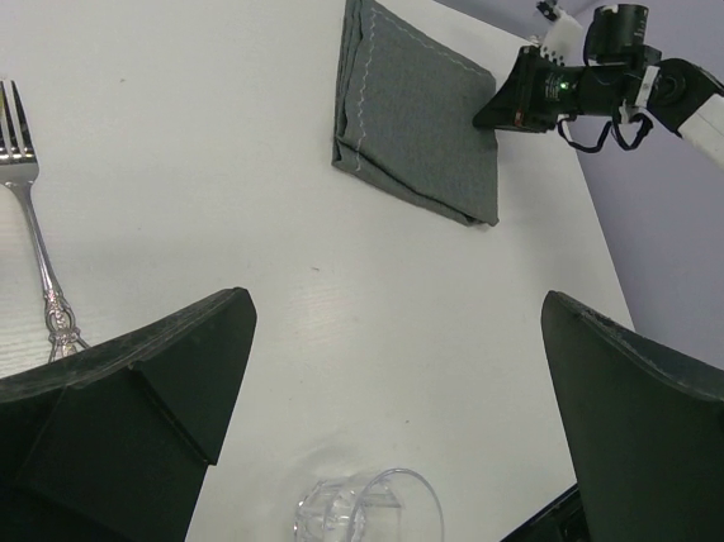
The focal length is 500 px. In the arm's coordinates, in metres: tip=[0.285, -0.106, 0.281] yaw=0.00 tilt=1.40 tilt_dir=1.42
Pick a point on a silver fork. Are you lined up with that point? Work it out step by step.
Silver fork: at (69, 342)
Going straight down, the gripper lands at: (140, 396)
Error right in the picture ≈ -0.050 m
Error up in the picture ≈ 0.028 m
Picture right, in the arm's axes = (cos(yaw), sin(yaw)) = (cos(0.00), sin(0.00)) = (1.000, 0.000)
Picture up, in the arm's axes = (-sin(yaw), cos(yaw)) = (0.000, 1.000)
Move = error right × picture right + error up × picture up = -0.050 × (1.000, 0.000) + 0.028 × (0.000, 1.000) = (-0.050, 0.028) m
New position = tip + move = (0.285, -0.106) + (-0.050, 0.028) = (0.235, -0.078) m
Distance to move = √((-0.050)² + 0.028²) = 0.057 m
Lined up (within 0.02 m)? 0.057 ≥ 0.02, so no
